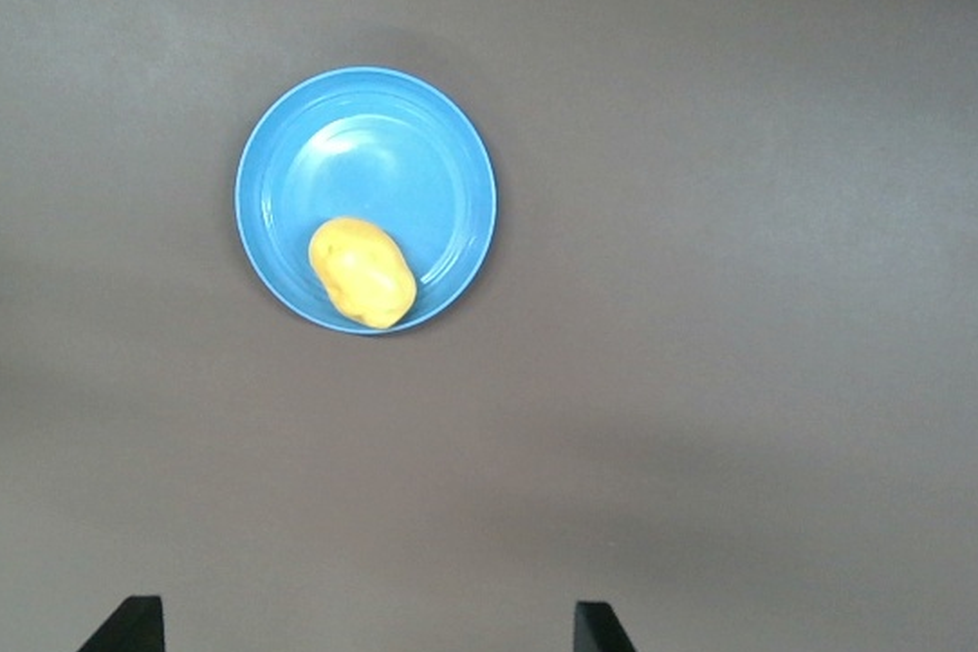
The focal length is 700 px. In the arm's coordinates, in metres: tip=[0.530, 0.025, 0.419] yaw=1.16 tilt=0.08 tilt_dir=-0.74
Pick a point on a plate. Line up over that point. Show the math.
Plate: at (367, 143)
Spot straight below the gripper: (416, 338)
Offset right in the image: about -0.035 m
Offset up in the image: about 0.154 m
Image right, in the arm's axes = (cos(yaw), sin(yaw)) = (cos(1.16), sin(1.16)) = (0.399, 0.917)
Image up, in the arm's axes = (-sin(yaw), cos(yaw)) = (-0.917, 0.399)
Move = offset right * image right + offset up * image up = -0.035 * (0.399, 0.917) + 0.154 * (-0.917, 0.399) = (-0.155, 0.029) m
Target = tip + move = (0.530, 0.025) + (-0.155, 0.029) = (0.375, 0.054) m
Distance to move = sqrt((-0.155)^2 + 0.029^2) = 0.158 m
Already lined up (within 0.02 m)? 0.158 >= 0.02, so no
